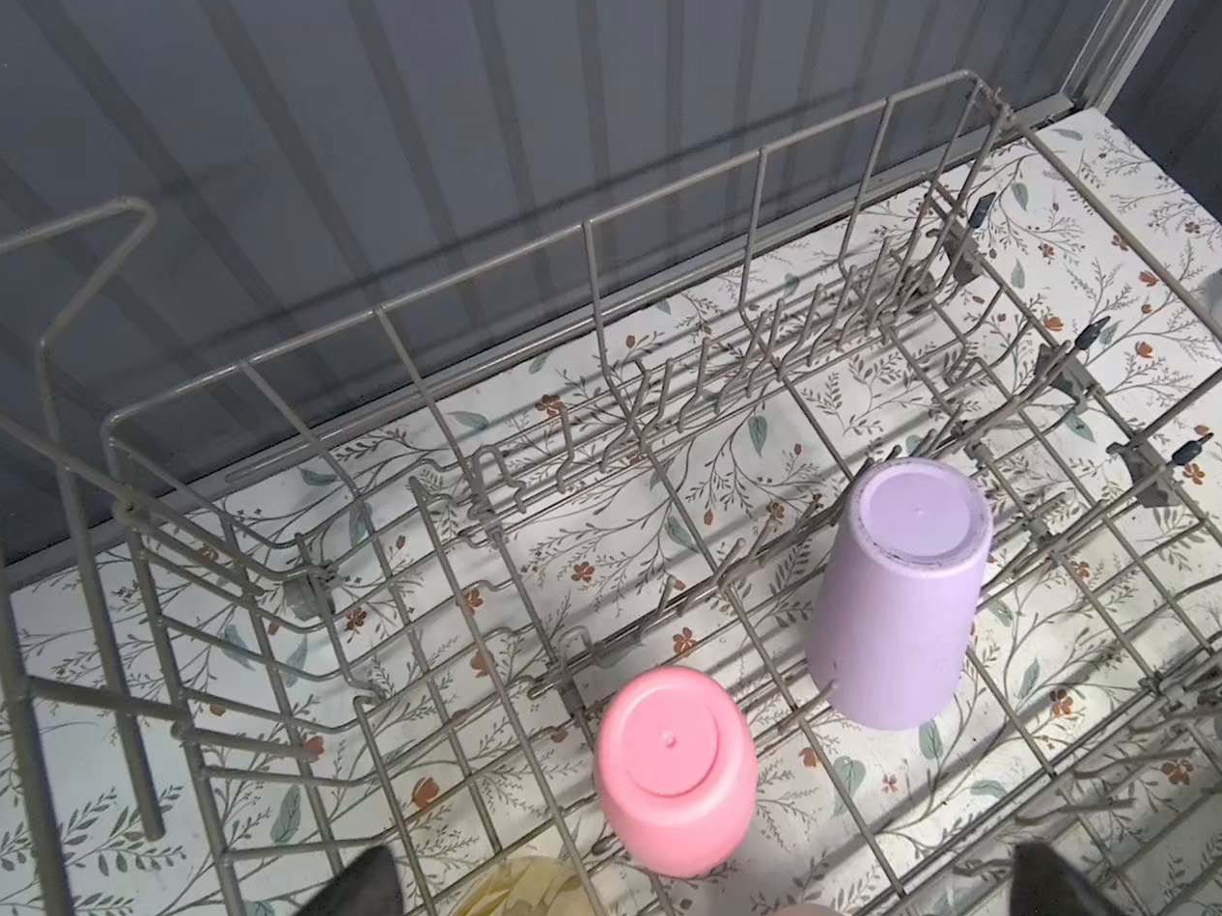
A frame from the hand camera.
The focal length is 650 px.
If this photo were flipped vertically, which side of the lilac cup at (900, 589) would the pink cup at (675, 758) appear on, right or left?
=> left
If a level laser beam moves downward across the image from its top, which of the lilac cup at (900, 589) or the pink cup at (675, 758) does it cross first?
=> the lilac cup
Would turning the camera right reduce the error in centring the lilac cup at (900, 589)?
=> yes
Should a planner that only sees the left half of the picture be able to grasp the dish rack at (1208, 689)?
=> no
